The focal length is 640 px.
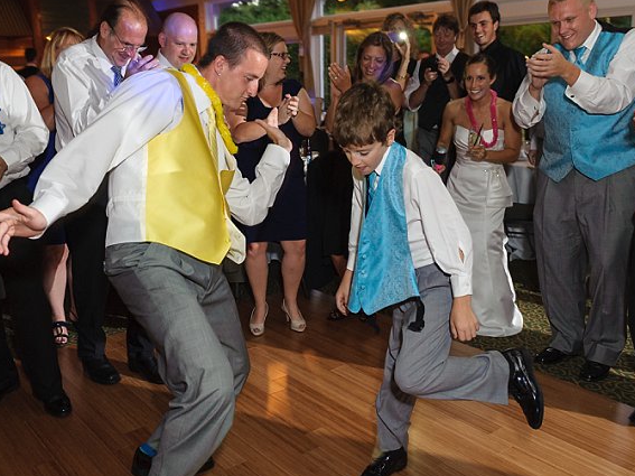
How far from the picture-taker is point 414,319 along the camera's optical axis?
7.17 ft

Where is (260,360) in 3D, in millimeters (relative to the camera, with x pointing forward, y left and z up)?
(3402, 306, -650)

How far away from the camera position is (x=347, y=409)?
2.90 metres

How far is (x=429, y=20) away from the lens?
843 cm

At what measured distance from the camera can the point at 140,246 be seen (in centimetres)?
184

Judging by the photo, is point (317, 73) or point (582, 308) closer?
point (582, 308)

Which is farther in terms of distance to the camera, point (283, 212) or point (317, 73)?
point (317, 73)

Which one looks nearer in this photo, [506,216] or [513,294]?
[513,294]

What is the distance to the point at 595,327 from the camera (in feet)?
10.4

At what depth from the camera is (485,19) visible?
3993mm

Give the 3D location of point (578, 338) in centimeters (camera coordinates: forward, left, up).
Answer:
(339, -133, -52)

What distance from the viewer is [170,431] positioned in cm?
175

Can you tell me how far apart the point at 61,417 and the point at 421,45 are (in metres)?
7.26

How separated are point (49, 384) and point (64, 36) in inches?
77.3

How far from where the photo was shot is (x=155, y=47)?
42.9 ft

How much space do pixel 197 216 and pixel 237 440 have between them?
115 centimetres

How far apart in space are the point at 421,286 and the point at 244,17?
10.9 meters

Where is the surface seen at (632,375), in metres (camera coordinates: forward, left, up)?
(3.25, -1.54, -0.68)

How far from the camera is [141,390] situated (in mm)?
3088

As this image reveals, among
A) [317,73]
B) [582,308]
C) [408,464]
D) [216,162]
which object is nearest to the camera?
[216,162]

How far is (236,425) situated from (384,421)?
2.38ft

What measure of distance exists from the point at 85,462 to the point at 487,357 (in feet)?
5.24

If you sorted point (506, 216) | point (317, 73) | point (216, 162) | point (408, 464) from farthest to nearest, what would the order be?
point (317, 73)
point (506, 216)
point (408, 464)
point (216, 162)
